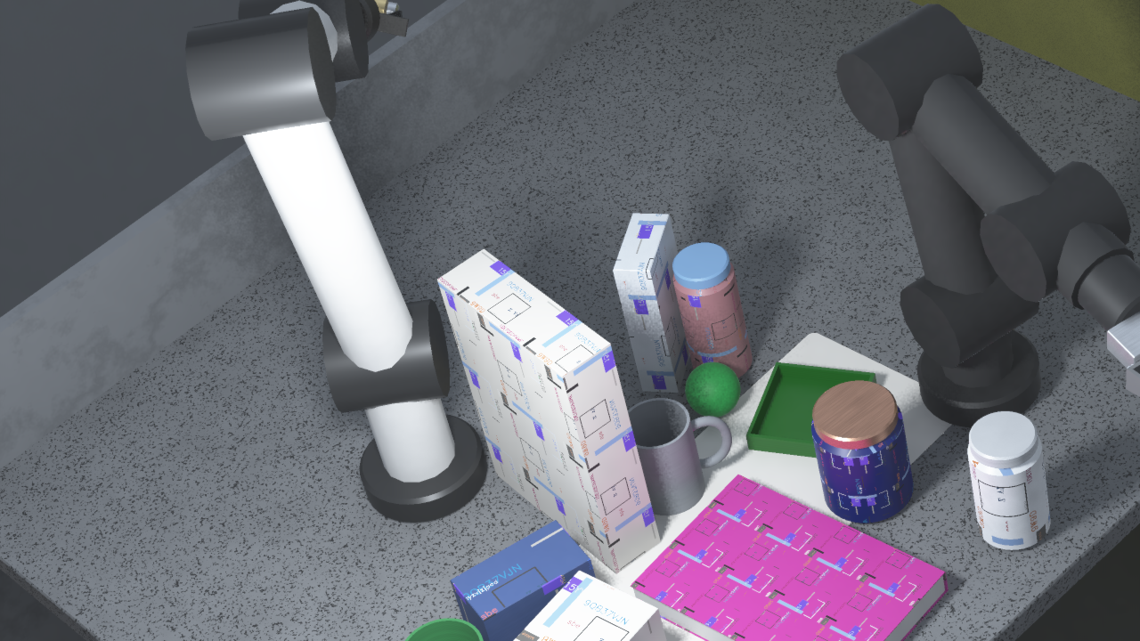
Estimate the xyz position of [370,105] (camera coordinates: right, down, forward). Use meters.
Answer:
(-0.227, -0.244, 3.210)

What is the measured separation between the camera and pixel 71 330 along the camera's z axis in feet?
9.975

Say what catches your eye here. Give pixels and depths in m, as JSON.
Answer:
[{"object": "mug", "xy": [673, 453], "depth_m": 2.756}, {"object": "box", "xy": [652, 302], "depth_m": 2.849}]

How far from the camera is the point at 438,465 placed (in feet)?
9.381

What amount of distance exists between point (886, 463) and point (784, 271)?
0.397m

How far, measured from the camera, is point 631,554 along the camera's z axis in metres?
2.766

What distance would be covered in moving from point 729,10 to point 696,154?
0.872ft

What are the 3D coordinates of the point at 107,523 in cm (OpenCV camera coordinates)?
(-48.5, 21.2, 295.8)

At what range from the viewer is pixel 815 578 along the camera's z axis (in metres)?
2.677

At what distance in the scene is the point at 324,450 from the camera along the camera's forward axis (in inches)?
117.08

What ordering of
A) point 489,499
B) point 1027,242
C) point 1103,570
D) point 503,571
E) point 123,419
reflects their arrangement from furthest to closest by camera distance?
point 1103,570, point 123,419, point 489,499, point 503,571, point 1027,242

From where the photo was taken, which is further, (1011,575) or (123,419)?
(123,419)

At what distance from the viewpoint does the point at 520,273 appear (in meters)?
3.120

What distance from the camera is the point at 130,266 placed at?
3.061 m

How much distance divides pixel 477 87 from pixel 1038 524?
971mm

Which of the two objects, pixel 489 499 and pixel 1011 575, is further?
pixel 489 499

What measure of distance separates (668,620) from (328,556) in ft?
1.228

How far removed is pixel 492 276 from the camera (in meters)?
2.701
